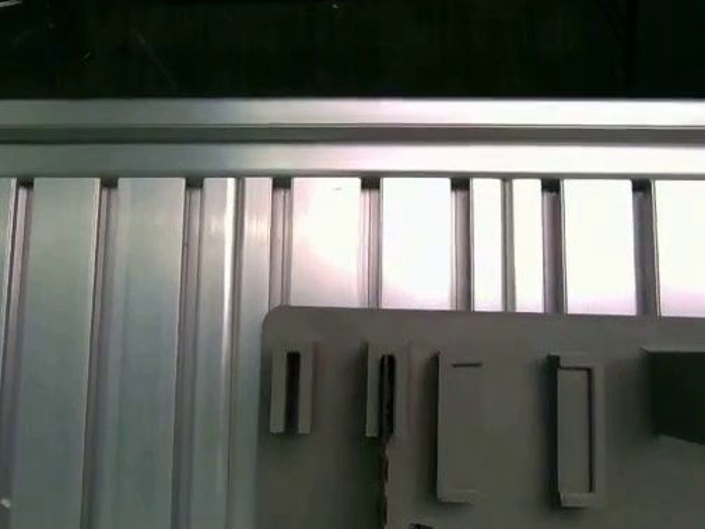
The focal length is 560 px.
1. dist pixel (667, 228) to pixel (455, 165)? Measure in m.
0.097 m
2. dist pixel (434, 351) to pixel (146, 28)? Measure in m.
1.022 m
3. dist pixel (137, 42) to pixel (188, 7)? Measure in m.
0.114 m
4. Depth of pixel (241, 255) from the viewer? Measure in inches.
9.4 in
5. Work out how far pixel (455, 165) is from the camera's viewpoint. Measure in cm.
24.4 cm
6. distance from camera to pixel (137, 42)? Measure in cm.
103.0 cm
